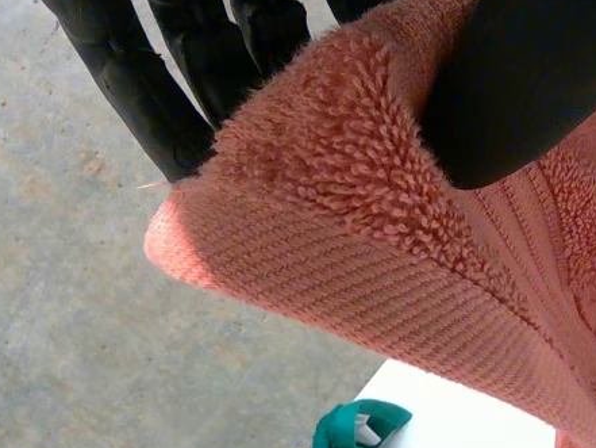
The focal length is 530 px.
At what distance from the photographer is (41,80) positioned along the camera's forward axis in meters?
0.588

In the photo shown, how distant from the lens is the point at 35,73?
1.924 feet

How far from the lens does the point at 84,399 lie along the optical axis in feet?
1.981

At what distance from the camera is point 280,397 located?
0.639 m

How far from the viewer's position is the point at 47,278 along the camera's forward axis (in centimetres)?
59.4

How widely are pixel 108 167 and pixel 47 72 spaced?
12.0cm

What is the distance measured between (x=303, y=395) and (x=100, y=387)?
229 millimetres

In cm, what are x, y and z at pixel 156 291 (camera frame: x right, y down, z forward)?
(-15.9, 7.6, 61.4)

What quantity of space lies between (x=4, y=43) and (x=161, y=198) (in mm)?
230

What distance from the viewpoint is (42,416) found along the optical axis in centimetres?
59.7

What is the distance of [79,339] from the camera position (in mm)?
601

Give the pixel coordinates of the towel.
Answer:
[441, 283]

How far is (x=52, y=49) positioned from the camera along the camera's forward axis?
58.9 centimetres

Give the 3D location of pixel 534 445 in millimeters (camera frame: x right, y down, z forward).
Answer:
(165, 155, 363)

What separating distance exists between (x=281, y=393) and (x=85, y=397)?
21.7cm
